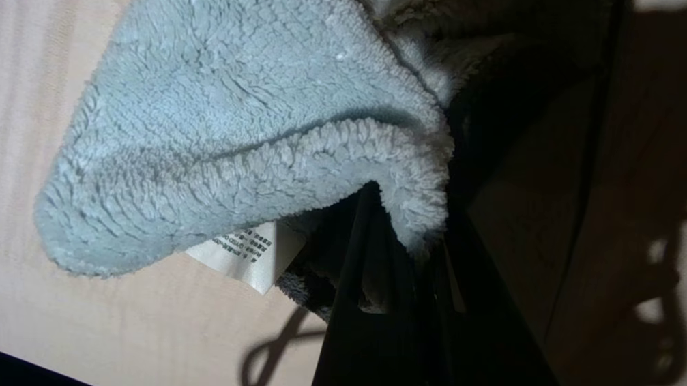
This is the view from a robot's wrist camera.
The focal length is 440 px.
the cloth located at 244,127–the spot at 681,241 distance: 0.157 meters.
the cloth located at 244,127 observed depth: 0.120 meters.
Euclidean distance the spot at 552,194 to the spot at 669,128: 0.041 meters.
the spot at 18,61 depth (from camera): 0.167 meters.
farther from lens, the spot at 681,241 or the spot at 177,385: The spot at 177,385.
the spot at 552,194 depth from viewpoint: 0.151 meters.
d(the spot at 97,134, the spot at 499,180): 0.126 meters.
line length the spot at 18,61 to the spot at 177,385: 0.163 meters.
